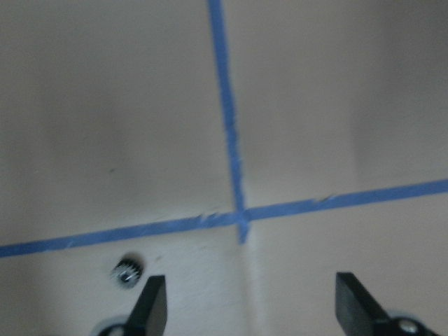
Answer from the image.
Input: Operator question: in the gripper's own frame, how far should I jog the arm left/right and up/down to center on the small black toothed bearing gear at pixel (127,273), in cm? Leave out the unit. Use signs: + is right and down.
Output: (-9.2, 3.8)
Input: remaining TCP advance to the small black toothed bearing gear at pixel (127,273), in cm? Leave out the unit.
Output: 9.9
